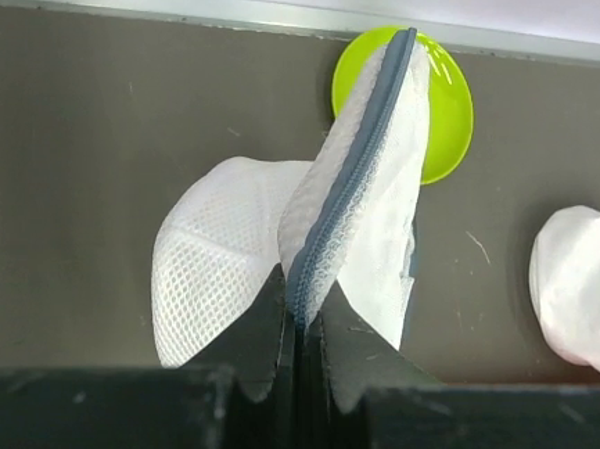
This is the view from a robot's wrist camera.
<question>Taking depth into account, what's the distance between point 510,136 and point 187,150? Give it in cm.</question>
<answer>about 33.8 centimeters</answer>
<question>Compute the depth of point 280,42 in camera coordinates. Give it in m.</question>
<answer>about 0.474 meters</answer>
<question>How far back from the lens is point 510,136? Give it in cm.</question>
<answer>about 56.2 centimeters</answer>
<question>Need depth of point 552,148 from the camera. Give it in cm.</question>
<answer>about 58.3 centimeters</answer>
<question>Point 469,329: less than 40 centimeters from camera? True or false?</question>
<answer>false</answer>
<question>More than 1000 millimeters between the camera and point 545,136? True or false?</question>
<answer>false</answer>
